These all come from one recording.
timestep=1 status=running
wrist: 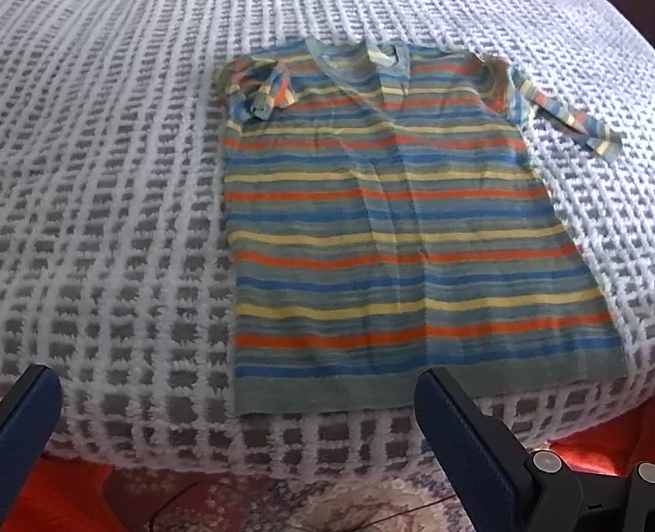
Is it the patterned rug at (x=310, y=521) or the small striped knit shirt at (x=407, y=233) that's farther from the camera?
the patterned rug

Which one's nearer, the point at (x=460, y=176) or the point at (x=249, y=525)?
the point at (x=460, y=176)

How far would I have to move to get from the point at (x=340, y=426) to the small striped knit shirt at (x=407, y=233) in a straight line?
19.3 centimeters

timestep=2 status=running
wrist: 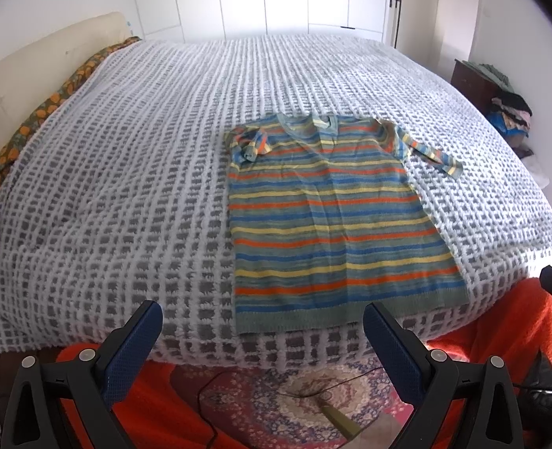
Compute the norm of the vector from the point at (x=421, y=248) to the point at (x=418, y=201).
11.5 centimeters

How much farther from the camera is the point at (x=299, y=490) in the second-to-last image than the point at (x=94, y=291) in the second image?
40.7 centimeters

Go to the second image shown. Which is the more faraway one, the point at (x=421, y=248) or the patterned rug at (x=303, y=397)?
the patterned rug at (x=303, y=397)

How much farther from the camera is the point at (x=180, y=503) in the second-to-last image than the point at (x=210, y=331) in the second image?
37.7 centimeters

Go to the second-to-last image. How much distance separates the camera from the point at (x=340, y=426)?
31.8 centimeters

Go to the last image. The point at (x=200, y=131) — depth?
59.3 centimeters

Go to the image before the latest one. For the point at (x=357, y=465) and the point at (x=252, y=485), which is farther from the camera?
the point at (x=252, y=485)

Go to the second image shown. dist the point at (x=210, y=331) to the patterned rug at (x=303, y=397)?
56.0 centimeters

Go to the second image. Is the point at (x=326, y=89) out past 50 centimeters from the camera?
yes

